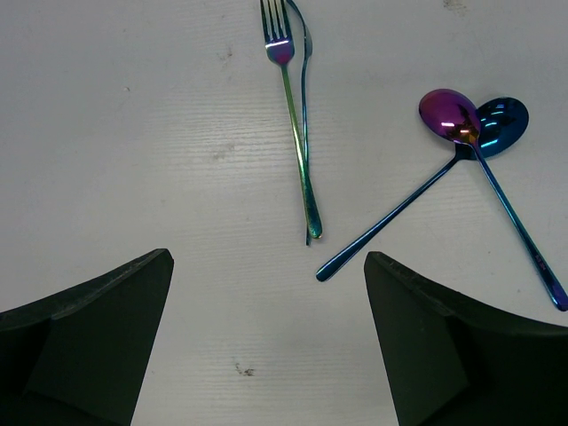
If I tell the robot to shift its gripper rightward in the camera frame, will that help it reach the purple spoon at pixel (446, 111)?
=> yes
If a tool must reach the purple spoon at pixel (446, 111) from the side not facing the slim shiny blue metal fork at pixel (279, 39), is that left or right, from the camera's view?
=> right
